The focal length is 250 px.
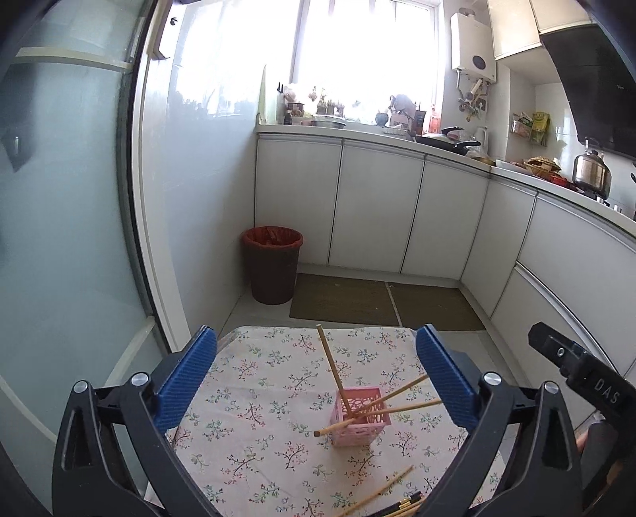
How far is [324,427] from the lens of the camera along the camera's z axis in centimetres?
37.3

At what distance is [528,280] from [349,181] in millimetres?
927

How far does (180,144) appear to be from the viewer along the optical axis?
0.47 metres

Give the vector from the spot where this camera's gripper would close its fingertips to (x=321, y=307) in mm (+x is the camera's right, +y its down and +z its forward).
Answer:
(17, 182, 995)

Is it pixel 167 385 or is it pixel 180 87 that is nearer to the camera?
pixel 167 385

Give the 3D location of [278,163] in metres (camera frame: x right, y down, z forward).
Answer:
(-0.186, -0.458, 1.083)

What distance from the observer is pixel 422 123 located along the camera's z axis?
1.38m

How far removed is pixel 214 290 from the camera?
815mm

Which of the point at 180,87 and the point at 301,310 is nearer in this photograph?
the point at 180,87

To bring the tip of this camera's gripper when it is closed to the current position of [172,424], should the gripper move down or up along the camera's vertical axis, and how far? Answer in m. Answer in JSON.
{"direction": "down", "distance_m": 0.022}

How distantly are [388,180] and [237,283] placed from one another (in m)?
0.85

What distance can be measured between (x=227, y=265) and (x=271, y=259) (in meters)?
0.18

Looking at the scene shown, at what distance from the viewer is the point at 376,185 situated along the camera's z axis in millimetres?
1104

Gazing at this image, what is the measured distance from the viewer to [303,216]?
1.20 meters

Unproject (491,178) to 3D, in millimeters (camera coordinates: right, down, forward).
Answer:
(913, -432, 1007)

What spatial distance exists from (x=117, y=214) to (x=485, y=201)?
145.5cm

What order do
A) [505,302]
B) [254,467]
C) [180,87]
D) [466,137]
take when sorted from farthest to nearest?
[466,137], [505,302], [180,87], [254,467]

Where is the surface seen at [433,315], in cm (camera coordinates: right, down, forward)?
(58.2, 27.8, 112.2)

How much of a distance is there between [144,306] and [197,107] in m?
0.51

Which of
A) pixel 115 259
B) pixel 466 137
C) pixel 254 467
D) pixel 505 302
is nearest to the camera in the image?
pixel 115 259

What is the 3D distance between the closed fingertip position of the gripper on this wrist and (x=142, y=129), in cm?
31.4

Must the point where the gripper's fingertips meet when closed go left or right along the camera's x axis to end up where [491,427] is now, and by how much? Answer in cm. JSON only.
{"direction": "right", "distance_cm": 4.7}

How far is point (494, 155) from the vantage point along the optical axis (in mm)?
1253

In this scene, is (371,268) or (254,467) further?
(371,268)

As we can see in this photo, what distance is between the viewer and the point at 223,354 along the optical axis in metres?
0.50

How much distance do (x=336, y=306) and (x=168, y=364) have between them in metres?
1.09

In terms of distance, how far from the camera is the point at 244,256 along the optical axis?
3.677 feet
